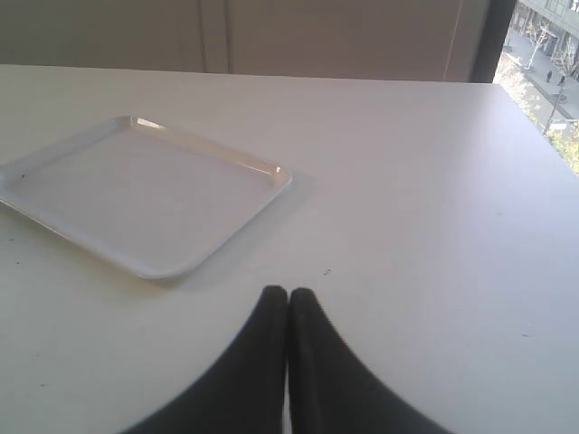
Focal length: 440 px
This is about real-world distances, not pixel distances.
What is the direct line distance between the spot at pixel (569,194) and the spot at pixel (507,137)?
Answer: 4.2 inches
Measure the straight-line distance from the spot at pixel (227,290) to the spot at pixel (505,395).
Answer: 7.1 inches
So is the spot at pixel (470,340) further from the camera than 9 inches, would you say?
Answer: yes
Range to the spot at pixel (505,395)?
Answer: 9.8 inches
